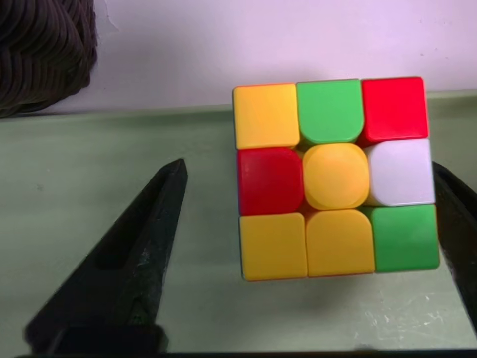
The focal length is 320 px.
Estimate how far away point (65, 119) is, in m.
0.14
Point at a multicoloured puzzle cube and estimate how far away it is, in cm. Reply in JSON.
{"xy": [334, 179], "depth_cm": 9.1}
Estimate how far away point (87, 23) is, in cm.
14.3
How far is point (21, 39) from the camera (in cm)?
9.7
